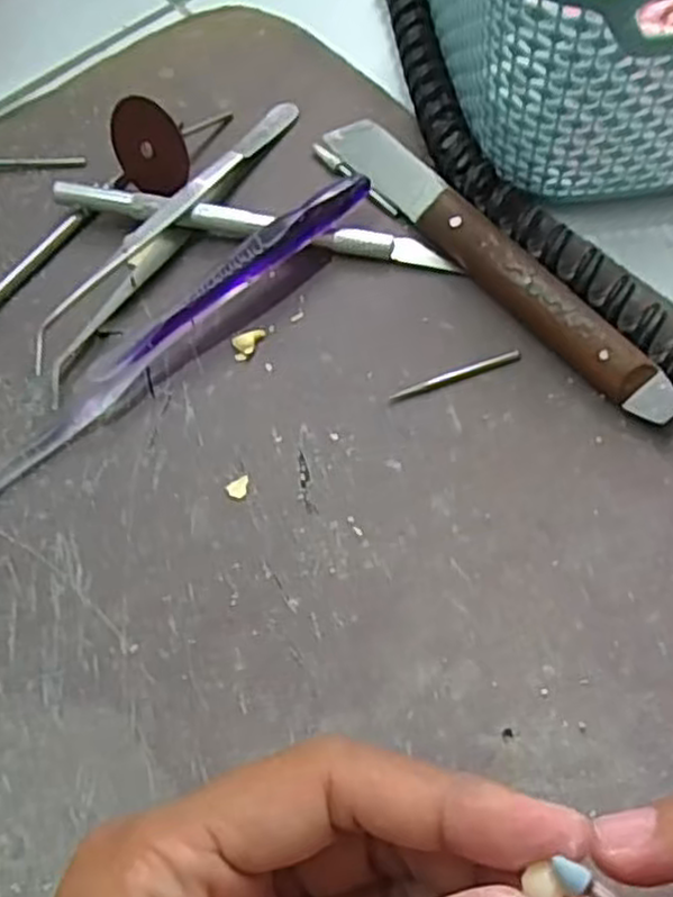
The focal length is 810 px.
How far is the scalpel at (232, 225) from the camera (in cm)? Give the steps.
Opposite edges: (54, 197), (451, 262)
Actual size across the view ≈ 13.3 cm
Size in pixels = √((451 - 54)² + (262 - 197)²) = 402 px
Depth = focal length · actual size / size in pixels = 810 · 13.3 / 402 = 26.8 cm
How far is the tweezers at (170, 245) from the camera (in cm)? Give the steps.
Opposite edges: (293, 103), (50, 394)
Actual size across the view ≈ 12.5 cm
Size in pixels = √((293 - 50)² + (394 - 103)²) = 379 px
Depth = focal length · actual size / size in pixels = 810 · 12.5 / 379 = 26.7 cm
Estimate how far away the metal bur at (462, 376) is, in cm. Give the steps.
Opposite edges: (389, 399), (520, 353)
Actual size across the view ≈ 4.2 cm
Size in pixels = √((520 - 389)² + (399 - 353)²) = 139 px
Depth = focal length · actual size / size in pixels = 810 · 4.2 / 139 = 24.5 cm
